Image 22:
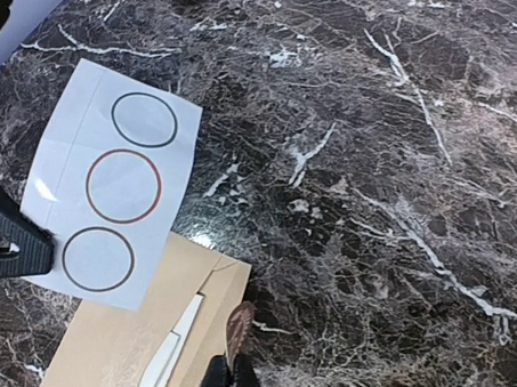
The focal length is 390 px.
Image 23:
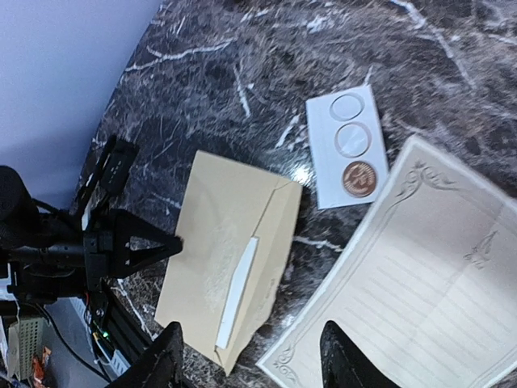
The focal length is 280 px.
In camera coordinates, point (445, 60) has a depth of 19.9 centimetres.
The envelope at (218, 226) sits 29.3 centimetres from the camera.
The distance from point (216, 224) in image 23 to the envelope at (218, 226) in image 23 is 0.4 centimetres.
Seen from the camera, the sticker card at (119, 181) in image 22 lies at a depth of 15.8 centimetres.
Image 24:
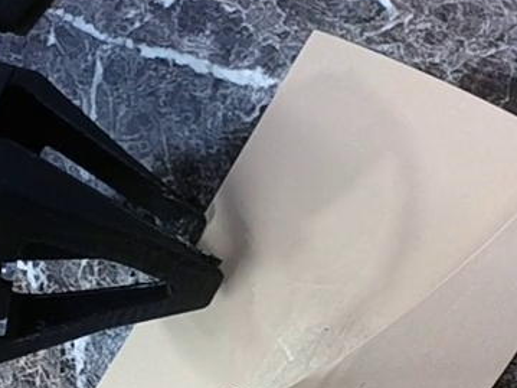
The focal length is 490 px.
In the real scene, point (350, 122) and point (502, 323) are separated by 7.8 centimetres, point to point.
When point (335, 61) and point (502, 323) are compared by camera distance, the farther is point (335, 61).
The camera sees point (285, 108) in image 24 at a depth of 16.8 centimetres.
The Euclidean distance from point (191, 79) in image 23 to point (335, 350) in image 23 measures 38.3 centimetres.
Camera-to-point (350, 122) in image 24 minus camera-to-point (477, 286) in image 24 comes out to 2.5 centimetres.
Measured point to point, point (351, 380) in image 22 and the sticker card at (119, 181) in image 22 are 20.4 centimetres apart.
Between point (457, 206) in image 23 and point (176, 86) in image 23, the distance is 38.4 centimetres.
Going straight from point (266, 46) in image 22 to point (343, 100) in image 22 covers 10.6 centimetres.
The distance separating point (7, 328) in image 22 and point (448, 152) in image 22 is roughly 42.7 centimetres.
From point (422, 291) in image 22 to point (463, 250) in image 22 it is 4.6 centimetres.
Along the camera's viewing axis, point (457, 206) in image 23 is 15.9 centimetres out.
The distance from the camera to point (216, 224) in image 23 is 29.5 centimetres.
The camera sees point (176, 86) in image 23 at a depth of 38.6 centimetres.
